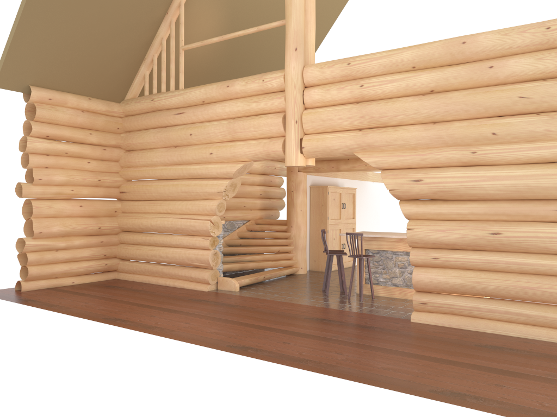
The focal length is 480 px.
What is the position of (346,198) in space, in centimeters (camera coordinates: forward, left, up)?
(1443, -204, 30)

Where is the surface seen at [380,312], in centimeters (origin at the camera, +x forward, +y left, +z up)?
(837, -177, -181)

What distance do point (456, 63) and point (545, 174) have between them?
7.25ft

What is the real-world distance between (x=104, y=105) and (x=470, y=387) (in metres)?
10.1

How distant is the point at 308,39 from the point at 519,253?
540 centimetres

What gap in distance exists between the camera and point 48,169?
10.6 m

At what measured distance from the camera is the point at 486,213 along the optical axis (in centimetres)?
723

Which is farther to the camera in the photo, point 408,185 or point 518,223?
point 408,185

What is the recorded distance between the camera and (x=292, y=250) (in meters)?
13.0

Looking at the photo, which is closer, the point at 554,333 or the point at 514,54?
the point at 554,333

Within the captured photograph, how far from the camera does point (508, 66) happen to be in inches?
277

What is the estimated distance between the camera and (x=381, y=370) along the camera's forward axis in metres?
5.41

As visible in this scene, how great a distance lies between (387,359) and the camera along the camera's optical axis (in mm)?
5796

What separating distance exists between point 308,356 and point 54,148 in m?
7.71

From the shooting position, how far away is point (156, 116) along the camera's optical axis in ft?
37.2

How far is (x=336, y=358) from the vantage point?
230 inches

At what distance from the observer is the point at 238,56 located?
13.7 metres

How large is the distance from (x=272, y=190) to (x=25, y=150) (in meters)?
6.60

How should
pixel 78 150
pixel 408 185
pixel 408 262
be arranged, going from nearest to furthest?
pixel 408 185 < pixel 408 262 < pixel 78 150

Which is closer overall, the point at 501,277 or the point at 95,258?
the point at 501,277

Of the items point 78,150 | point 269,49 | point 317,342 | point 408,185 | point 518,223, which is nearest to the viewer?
point 317,342

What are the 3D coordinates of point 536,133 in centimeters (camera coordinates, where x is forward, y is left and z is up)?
(678, -363, 106)

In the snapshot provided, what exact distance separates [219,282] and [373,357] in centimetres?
525
